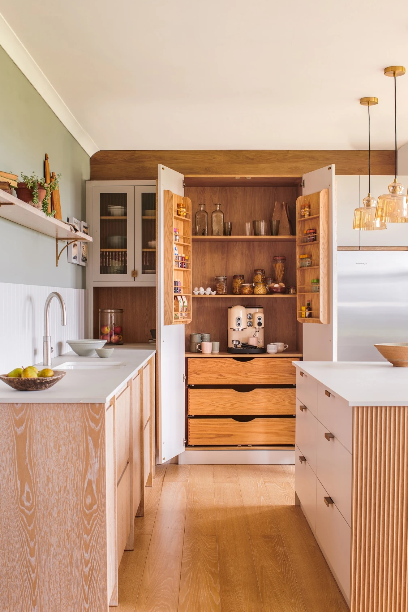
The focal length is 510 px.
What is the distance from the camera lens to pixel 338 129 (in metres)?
3.83

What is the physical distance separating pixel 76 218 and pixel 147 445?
68.5 inches

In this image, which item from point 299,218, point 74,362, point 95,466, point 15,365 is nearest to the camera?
point 95,466

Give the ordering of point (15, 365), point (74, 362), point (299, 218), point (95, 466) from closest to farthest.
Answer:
point (95, 466)
point (15, 365)
point (74, 362)
point (299, 218)

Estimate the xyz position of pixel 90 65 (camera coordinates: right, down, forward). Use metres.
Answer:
(-0.61, -1.29, 2.77)

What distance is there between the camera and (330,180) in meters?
3.55

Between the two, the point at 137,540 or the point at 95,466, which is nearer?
the point at 95,466

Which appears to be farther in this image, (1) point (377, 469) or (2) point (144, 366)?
(2) point (144, 366)

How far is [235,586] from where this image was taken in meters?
2.22

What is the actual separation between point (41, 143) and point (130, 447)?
1.82 m

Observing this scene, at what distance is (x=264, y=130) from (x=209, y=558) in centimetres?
292

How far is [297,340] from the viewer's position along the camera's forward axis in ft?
14.6

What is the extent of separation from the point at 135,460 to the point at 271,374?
1615 millimetres

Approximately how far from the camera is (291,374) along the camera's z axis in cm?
405

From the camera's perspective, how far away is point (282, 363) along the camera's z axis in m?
4.04

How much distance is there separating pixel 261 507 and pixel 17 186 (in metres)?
2.26

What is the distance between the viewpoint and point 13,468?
5.97 feet

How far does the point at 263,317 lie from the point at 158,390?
1.20 meters

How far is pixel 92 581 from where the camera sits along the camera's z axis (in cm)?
182

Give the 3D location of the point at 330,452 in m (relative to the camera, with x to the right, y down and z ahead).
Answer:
(0.55, 0.63, 2.21)

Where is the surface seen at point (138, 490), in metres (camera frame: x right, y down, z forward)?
(-0.36, 1.02, 2.83)

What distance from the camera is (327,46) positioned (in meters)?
2.54

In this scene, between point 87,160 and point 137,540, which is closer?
point 137,540
